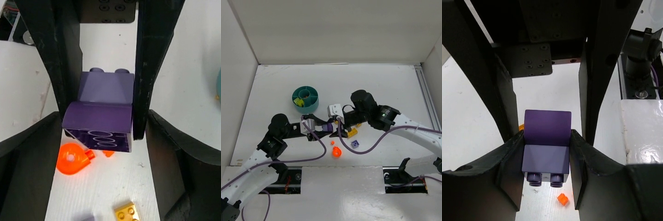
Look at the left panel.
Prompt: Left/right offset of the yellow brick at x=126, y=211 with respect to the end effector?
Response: Approximately 2.7 cm to the right.

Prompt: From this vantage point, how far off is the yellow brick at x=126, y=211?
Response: Approximately 33.1 cm.

